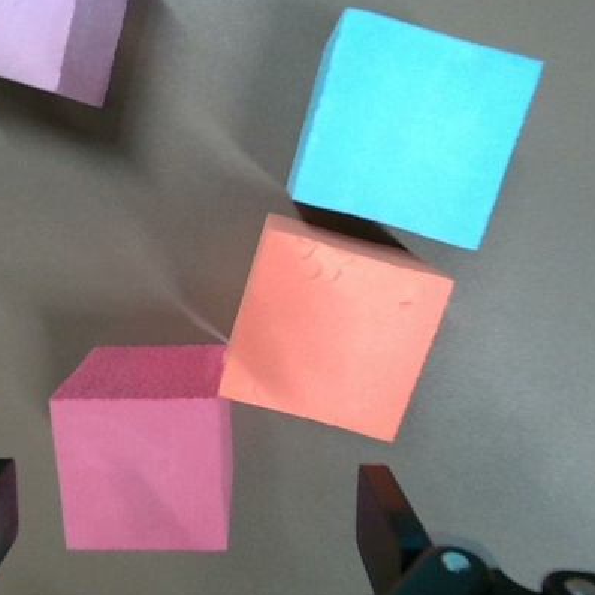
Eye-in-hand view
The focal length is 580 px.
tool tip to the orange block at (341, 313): 73 mm
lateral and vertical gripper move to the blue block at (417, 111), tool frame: right by 69 mm, up by 110 mm
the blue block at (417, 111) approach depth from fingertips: 20 mm
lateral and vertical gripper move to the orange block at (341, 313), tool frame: right by 48 mm, up by 48 mm
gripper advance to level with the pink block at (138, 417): 36 mm
